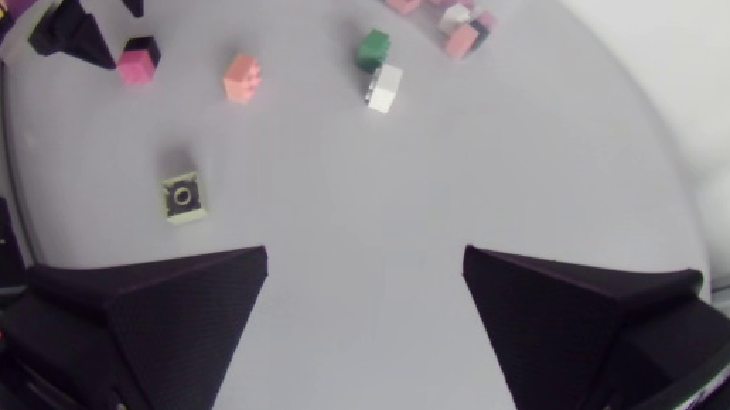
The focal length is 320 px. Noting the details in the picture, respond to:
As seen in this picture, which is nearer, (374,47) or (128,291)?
(128,291)

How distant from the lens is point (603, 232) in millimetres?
317

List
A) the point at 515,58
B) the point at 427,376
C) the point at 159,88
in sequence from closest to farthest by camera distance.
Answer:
the point at 427,376
the point at 159,88
the point at 515,58

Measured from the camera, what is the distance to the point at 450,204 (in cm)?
28.3

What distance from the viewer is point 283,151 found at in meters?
0.27

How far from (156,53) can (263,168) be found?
18.1 cm

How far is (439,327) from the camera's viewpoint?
0.25 meters

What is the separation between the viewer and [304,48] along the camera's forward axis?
0.30 m

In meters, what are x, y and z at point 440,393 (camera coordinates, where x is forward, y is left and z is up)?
(0.231, -0.061, -0.159)

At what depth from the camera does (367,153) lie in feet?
0.92

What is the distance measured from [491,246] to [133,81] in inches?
15.24

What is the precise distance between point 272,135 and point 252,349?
17.8 cm

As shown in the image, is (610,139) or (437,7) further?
(610,139)

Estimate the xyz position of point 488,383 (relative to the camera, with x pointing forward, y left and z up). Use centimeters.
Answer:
(24.0, -10.8, -16.2)

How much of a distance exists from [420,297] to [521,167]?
0.582 ft

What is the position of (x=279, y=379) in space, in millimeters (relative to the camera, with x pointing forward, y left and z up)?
(212, 64, -133)

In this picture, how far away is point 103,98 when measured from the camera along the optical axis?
238mm

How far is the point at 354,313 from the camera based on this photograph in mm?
239

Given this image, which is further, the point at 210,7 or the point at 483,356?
the point at 210,7

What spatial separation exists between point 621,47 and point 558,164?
0.42 m

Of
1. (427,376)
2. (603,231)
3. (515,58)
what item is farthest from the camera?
(515,58)

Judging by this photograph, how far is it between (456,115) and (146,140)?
1.002 feet

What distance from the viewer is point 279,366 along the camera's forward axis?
21.5cm
